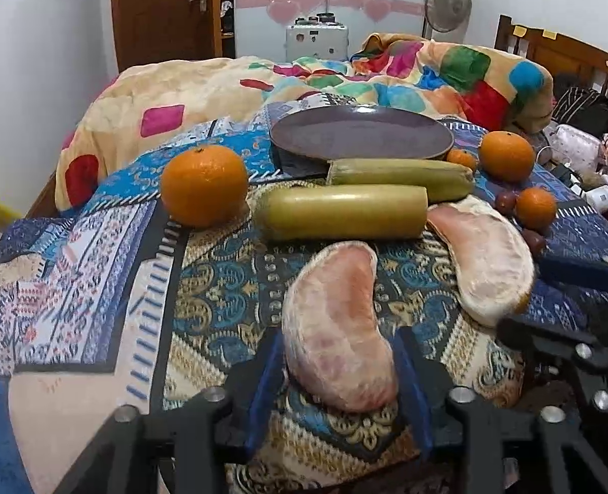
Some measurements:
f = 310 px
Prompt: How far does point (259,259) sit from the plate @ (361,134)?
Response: 21.1 centimetres.

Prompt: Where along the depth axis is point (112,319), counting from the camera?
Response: 15.8 centimetres.

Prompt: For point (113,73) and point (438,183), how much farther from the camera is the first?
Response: 177.1 centimetres.

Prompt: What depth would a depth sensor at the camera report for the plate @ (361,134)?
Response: 32.9 centimetres.

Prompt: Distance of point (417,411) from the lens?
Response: 7.3 centimetres.

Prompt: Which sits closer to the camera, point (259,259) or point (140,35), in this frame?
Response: Point (259,259).

